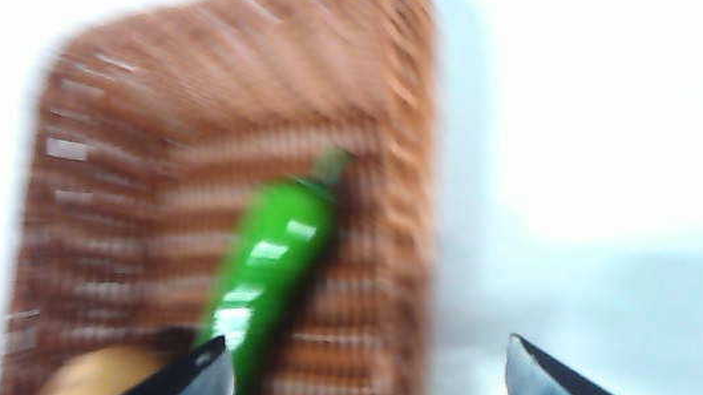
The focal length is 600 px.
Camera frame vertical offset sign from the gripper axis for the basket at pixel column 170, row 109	up
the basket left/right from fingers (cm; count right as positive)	-9.2
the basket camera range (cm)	28.0
